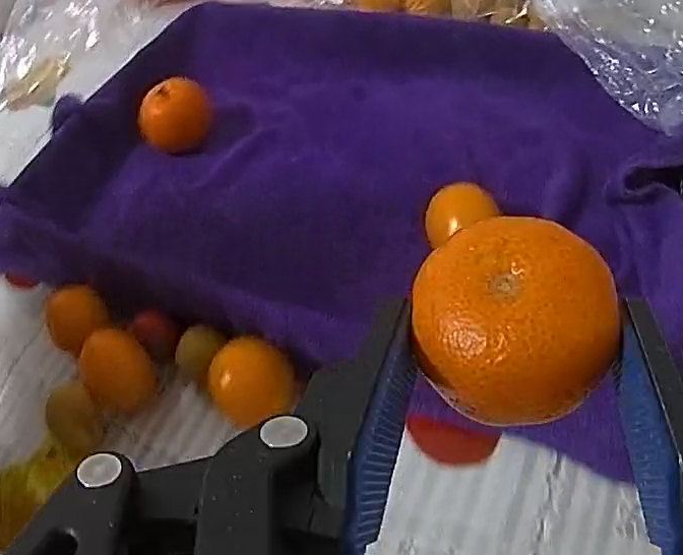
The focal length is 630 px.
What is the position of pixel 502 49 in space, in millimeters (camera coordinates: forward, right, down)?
(320, 86, -125)

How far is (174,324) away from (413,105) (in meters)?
0.178

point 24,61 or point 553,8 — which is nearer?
point 553,8

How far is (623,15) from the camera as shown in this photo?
0.285m

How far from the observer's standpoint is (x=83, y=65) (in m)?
0.450

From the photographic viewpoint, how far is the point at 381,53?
0.355 metres

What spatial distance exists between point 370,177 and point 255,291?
8.2 cm

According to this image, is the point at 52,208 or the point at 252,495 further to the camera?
the point at 52,208

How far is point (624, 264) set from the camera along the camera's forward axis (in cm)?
23.6

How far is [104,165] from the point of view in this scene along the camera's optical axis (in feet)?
1.148

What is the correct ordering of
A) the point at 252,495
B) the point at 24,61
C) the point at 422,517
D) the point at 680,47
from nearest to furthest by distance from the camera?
the point at 252,495
the point at 422,517
the point at 680,47
the point at 24,61

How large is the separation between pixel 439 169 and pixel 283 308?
11.9cm

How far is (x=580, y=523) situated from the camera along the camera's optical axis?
191 mm

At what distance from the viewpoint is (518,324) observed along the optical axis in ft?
0.330

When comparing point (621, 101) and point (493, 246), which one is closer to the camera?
point (493, 246)

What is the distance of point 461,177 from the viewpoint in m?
0.294

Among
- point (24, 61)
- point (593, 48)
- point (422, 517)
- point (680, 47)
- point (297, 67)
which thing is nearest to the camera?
point (422, 517)

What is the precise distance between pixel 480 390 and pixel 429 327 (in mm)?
14

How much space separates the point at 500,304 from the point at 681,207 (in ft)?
0.527

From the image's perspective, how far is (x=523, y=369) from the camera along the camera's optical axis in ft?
0.327

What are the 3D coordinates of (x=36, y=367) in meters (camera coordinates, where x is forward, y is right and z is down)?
(0.279, -0.151, 0.049)

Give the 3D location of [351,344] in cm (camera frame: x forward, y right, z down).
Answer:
(21.7, 0.3, 2.3)

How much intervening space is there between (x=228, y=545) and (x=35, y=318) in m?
0.275
